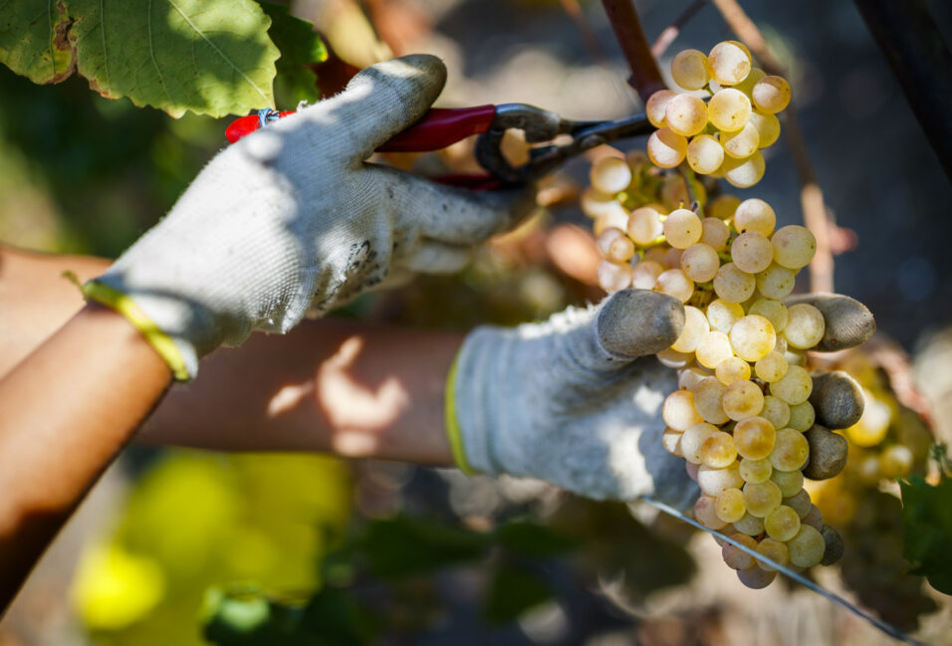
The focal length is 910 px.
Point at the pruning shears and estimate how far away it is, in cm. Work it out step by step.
Pixel: (488, 139)
Endpoints: (225, 130), (646, 133)
Size in pixels = sqrt((646 - 225)^2 + (133 - 130)^2) = 421 px
Real size: about 19.3 cm
Distance from the camera = focal length * real size / size in pixels = 910 * 19.3 / 421 = 41.7 cm
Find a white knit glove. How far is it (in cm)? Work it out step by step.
Pixel: (300, 222)
Endpoints: (123, 312), (527, 192)
Size in pixels = sqrt((527 - 123)^2 + (312 - 192)^2) = 421 px
Real size: about 17.3 cm
Distance from the camera = focal length * real size / size in pixels = 910 * 17.3 / 421 = 37.4 cm
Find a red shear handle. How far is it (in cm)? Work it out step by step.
Pixel: (414, 135)
Endpoints: (225, 133), (488, 127)
Size in pixels = sqrt((488 - 225)^2 + (133 - 127)^2) = 263 px
Real size: about 11.6 cm
Distance from the camera = focal length * real size / size in pixels = 910 * 11.6 / 263 = 40.1 cm
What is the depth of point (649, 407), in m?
0.450
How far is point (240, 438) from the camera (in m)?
0.514
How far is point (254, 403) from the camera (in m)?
0.507
